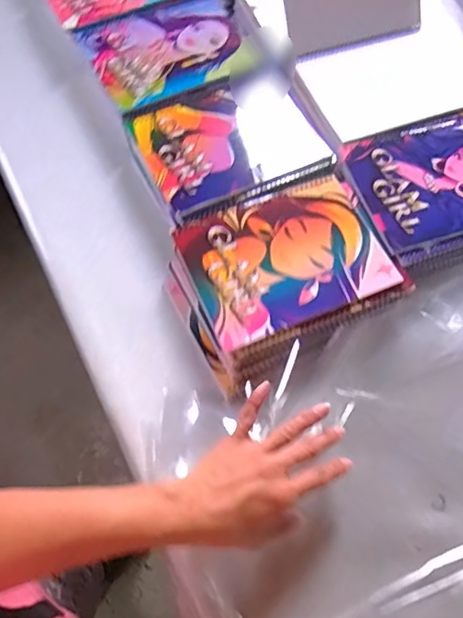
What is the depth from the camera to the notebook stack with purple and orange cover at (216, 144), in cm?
59.7
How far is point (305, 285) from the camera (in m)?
0.51
